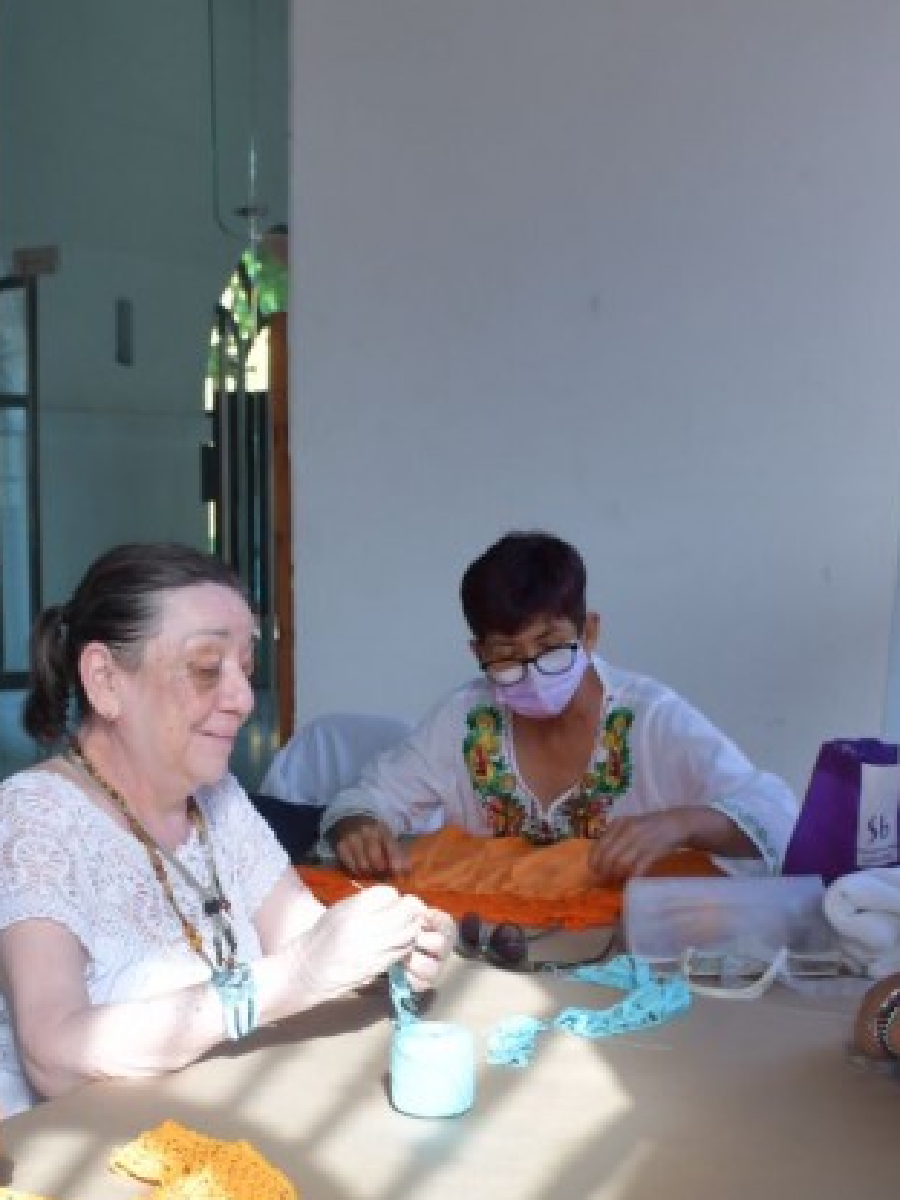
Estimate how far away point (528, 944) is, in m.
2.71
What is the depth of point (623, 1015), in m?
2.31
